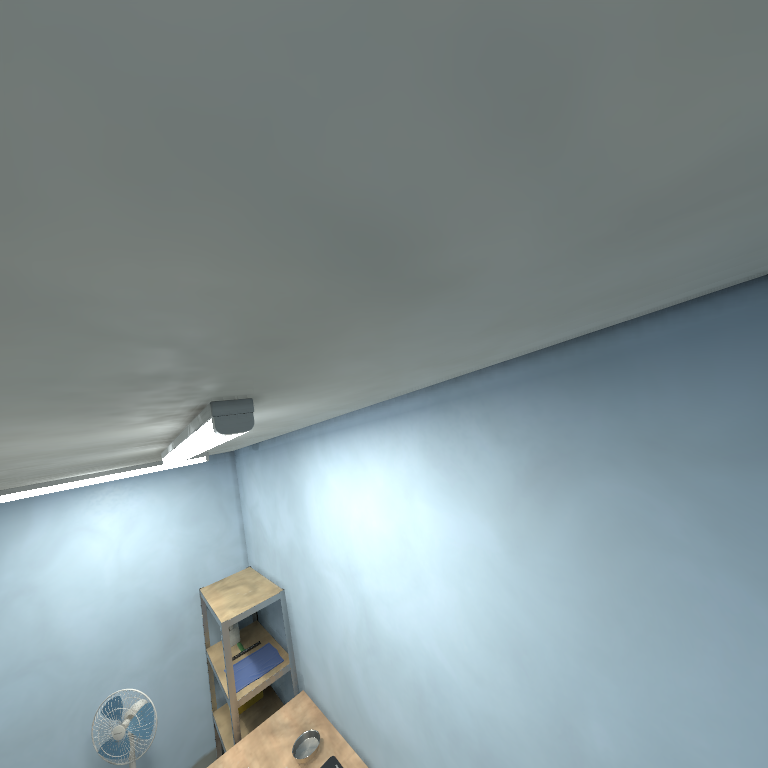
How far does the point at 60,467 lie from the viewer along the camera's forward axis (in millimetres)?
1103

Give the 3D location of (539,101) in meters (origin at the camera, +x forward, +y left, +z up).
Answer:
(0.121, -0.064, 0.116)

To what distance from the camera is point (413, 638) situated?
3.835 feet

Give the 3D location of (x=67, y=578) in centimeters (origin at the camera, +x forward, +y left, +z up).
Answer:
(211.6, 227.8, -140.0)

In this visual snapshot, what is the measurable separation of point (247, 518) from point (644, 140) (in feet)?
10.835

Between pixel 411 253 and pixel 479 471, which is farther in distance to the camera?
pixel 479 471

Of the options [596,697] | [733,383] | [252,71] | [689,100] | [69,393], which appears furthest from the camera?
[596,697]

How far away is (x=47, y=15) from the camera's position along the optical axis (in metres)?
0.073

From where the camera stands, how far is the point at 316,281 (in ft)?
0.715

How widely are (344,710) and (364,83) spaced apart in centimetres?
243.3

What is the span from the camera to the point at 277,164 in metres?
0.123

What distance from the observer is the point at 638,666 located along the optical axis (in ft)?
2.103

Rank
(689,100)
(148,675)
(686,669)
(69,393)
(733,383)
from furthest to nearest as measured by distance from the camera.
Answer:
1. (148,675)
2. (686,669)
3. (733,383)
4. (69,393)
5. (689,100)

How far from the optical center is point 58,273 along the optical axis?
0.157 meters

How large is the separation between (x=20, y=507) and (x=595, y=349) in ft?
11.380

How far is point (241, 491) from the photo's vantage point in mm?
2882

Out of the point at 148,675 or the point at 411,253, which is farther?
the point at 148,675

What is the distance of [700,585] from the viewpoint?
563 millimetres

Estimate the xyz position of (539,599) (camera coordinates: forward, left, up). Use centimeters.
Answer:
(79.1, -41.9, -58.0)

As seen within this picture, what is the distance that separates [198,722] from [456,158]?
3.889 meters

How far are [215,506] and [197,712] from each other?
1542mm

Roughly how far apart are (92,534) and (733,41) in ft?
11.255
